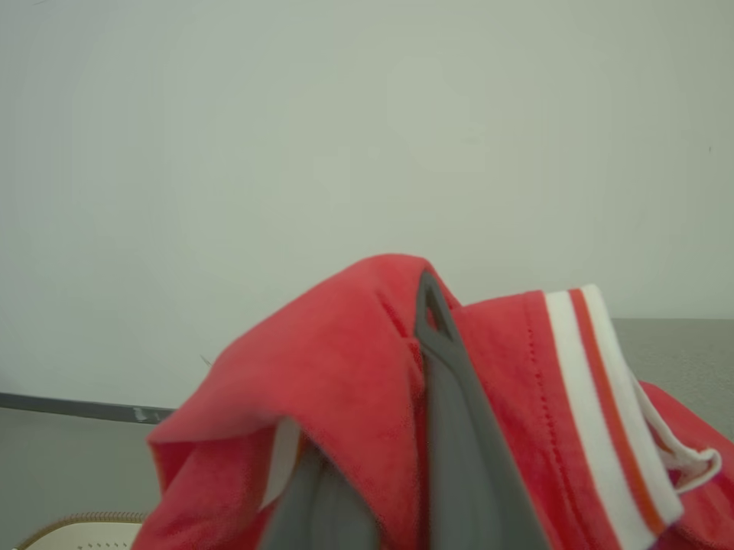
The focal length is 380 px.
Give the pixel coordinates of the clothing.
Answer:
(356,398)

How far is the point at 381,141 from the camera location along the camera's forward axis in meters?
0.547

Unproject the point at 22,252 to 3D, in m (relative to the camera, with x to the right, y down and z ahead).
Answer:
(-0.681, -0.045, 0.769)

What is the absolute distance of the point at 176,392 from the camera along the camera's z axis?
2.759 feet

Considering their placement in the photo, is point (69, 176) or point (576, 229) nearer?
point (576, 229)

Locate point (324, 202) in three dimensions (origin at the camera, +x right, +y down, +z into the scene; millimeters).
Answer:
(-65, -116, 603)

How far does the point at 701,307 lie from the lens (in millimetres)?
546

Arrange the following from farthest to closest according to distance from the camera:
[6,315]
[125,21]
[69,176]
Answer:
[6,315] → [69,176] → [125,21]

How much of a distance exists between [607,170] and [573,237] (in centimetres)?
10.3

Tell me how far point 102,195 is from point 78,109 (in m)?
0.141

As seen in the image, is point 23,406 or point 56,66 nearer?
point 56,66

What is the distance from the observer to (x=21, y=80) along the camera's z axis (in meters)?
0.616

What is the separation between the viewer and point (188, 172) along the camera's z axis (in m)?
0.631

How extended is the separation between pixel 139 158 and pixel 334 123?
0.340 m

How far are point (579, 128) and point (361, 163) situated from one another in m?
0.303

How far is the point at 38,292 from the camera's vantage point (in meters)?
0.804

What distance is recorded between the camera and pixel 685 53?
42.8cm

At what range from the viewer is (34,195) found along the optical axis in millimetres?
708
